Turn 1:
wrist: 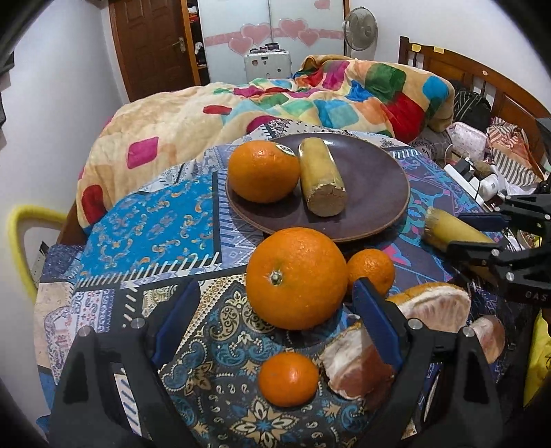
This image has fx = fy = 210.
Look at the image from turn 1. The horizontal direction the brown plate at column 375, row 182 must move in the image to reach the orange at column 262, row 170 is left.
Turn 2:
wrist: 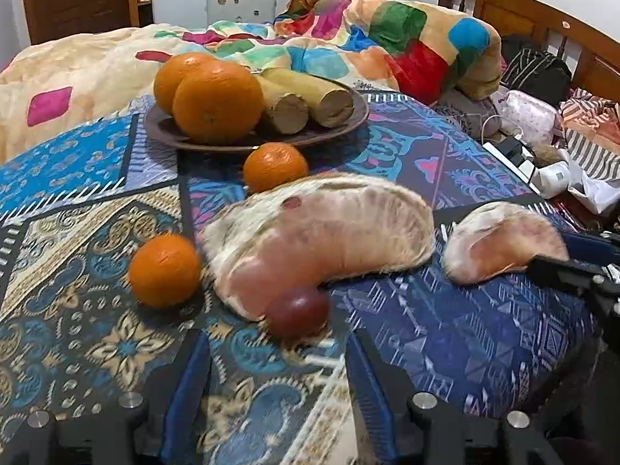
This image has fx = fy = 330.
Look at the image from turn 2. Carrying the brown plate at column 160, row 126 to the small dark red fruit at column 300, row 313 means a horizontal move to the right in the frame.
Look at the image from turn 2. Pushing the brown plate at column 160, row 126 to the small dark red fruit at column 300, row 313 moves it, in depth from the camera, closer
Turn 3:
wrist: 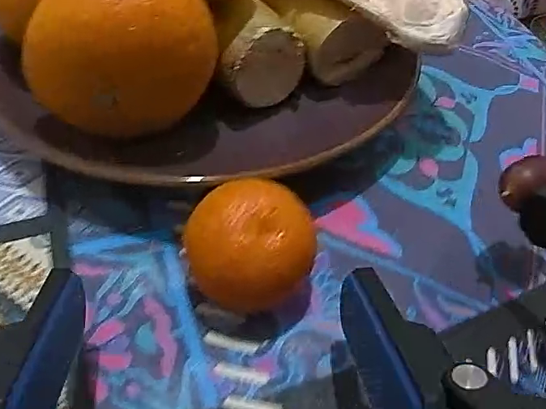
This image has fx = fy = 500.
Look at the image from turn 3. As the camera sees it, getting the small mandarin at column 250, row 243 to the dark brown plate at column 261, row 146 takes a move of 0.7 centimetres to the right, 2.5 centimetres up and 4.7 centimetres forward.
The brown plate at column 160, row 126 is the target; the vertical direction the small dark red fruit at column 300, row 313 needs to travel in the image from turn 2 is up.
